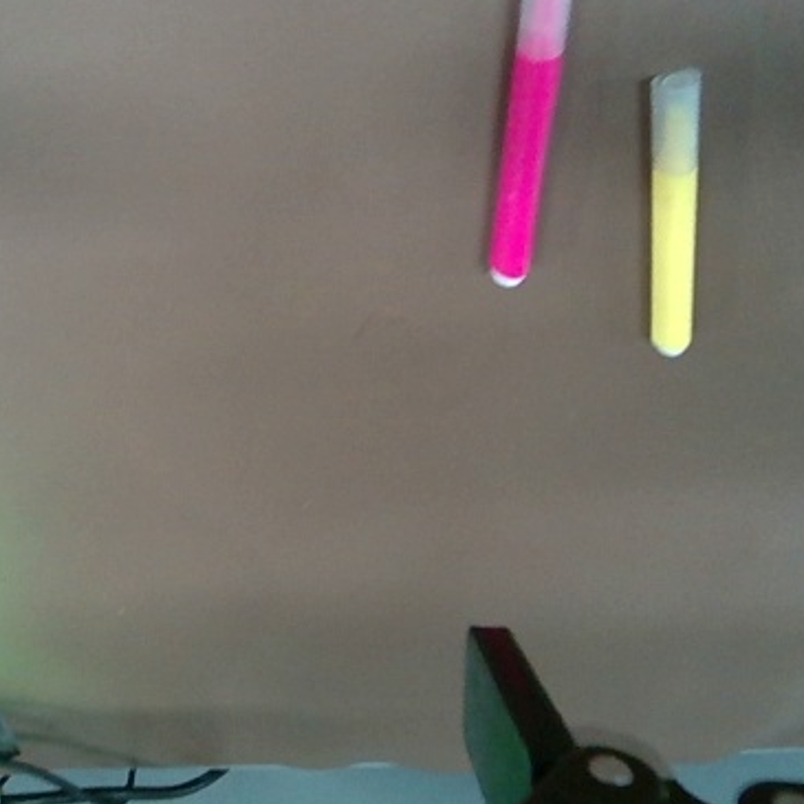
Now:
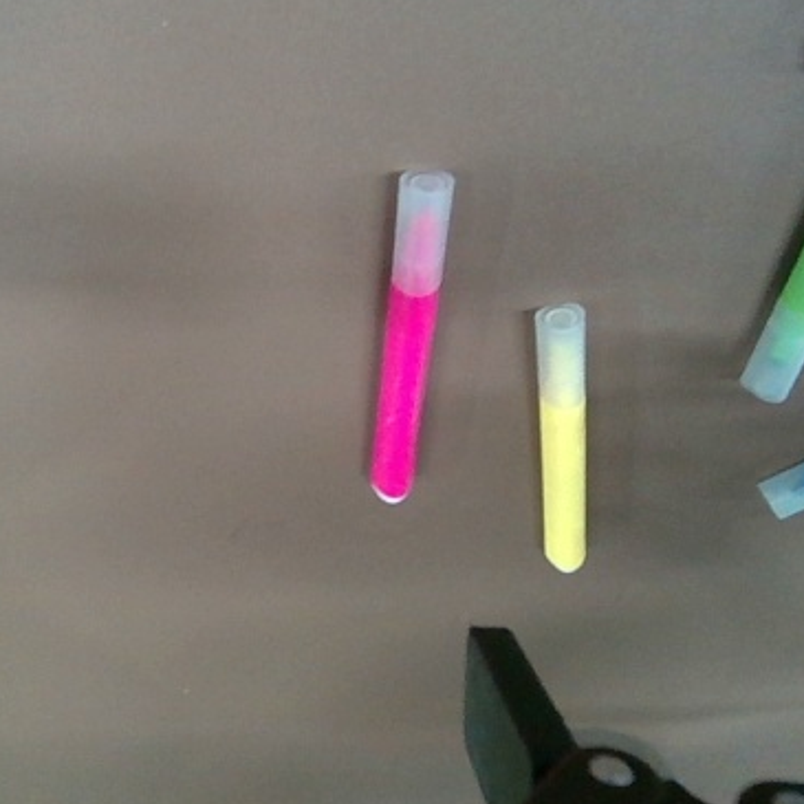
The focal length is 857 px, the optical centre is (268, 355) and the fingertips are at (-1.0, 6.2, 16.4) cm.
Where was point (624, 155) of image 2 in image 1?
out of view
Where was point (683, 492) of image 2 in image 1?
[791, 262]
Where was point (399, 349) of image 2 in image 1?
[523, 120]
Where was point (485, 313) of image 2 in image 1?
[607, 77]
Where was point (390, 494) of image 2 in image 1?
[509, 276]
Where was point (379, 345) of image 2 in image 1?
[503, 118]
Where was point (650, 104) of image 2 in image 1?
out of view
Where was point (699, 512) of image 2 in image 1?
out of view
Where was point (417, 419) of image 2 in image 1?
[537, 195]
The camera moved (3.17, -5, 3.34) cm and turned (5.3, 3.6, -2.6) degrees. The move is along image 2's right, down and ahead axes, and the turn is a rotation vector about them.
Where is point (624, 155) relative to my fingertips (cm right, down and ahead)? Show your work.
In image 1: out of view, so can't triangulate
Depth by eye ≈ 24.5 cm
Right of the camera = (x − centre x) × depth / focal length = (624 − 268) × 24.5 / 857 = 10.2 cm
Down from the camera = (y − centre y) × depth / focal length = (155 − 355) × 24.5 / 857 = -5.7 cm
From the fingertips = (right, down, depth) − fingertips = (10.2, -5.7, 24.5) − (-1.0, 6.2, 16.4) = (11.2, -11.9, 8.1) cm
Would closing now pinch that exact spot? no
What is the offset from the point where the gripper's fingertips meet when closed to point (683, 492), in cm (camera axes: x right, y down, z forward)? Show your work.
In image 1: (791, 262)
Lens distortion: small
With the camera's turn undone = (791, 262) rotated by (-5.3, -3.6, 2.6) degrees = (719, 365)
Parallax in y = 365 − 492 = -127 px
Pixels from centre = 365 − 355 = 10 px
Depth = (focal length × move down − pixels from centre × move ahead) / parallax = (857 × (-5) − 10 × 3.34) / (-127) = (-4285 − 33.4) / (-127) = -4318.4 / (-127) = 34.0 cm
Right of the camera ≈ 16.6 cm
Down from the camera ≈ 5.5 cm
From the fingertips = (right, down, depth) − fingertips = (16.6, 5.5, 34.0) − (-1.0, 6.2, 16.4) = (17.6, -0.7, 17.6) cm
Would closing now pinch that exact spot? no
